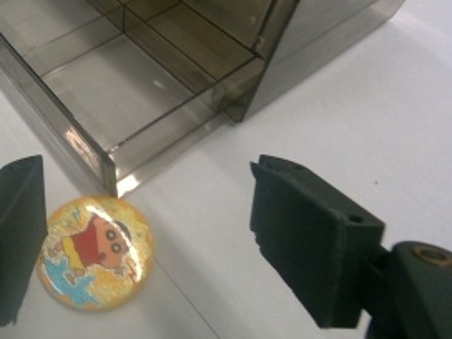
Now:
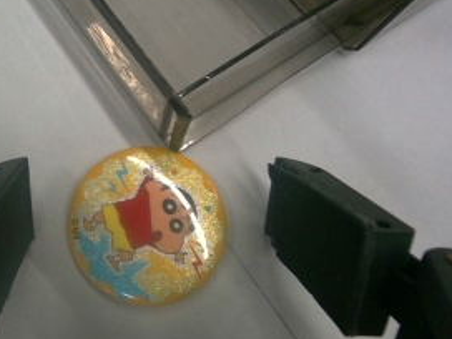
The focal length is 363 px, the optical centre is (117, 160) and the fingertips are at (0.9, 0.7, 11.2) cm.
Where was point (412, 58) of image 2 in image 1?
[282, 126]
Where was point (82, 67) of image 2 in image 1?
[48, 144]
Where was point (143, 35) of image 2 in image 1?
[91, 121]
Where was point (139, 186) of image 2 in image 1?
[89, 222]
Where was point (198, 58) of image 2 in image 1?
[127, 131]
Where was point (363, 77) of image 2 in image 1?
[248, 140]
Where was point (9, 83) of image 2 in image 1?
out of view
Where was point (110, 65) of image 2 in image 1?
[67, 141]
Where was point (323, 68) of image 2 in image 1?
[221, 136]
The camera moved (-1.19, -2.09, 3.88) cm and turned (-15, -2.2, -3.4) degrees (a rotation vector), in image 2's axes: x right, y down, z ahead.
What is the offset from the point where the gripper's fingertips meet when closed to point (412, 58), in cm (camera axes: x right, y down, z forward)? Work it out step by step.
Same point in image 1: (282, 126)
Lens distortion: small
With the camera's turn undone = (282, 126) rotated by (15, 2.2, 3.4) degrees = (314, 35)
Disparity in x = 314 − 412 = -98 px
Pixels from centre = 314 − 117 = 197 px
Depth = (focal length × move right − pixels from centre × move ahead) / disparity = (363 × (-1.19) − 197 × 3.88) / (-98) = (-431.97 − 764.36) / (-98) = -1196.33 / (-98) = 12.2 cm
Right of the camera ≈ 10.1 cm
Down from the camera ≈ -3.5 cm
From the fingertips = (right, down, depth) − fingertips = (10.1, -3.5, 12.2) − (0.9, 0.7, 11.2) = (9.2, -4.2, 1.0) cm
Is that point where the fingertips would close? no
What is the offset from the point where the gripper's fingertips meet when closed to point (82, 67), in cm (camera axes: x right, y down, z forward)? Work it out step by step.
Same point in image 1: (48, 144)
Lens distortion: small
With the camera's turn undone = (48, 144) rotated by (15, 2.2, 3.4) degrees = (63, 42)
Disparity in y = 42 − 67 = -25 px
Pixels from centre = 42 − 160 = -118 px
Depth = (focal length × move down − pixels from centre × move ahead) / disparity = (363 × (-2.09) − (-118) × 3.88) / (-25) = (-758.67 − (-457.84)) / (-25) = -300.83 / (-25) = 12.0 cm
Right of the camera = (x − centre x) × depth / focal length = (82 − 117) × 12.0 / 363 = -1.2 cm
Down from the camera = (y − centre y) × depth / focal length = (67 − 160) × 12.0 / 363 = -3.1 cm
From the fingertips = (right, down, depth) − fingertips = (-1.2, -3.1, 12.0) − (0.9, 0.7, 11.2) = (-2.1, -3.8, 0.8) cm
Is that point where the fingertips would close? no
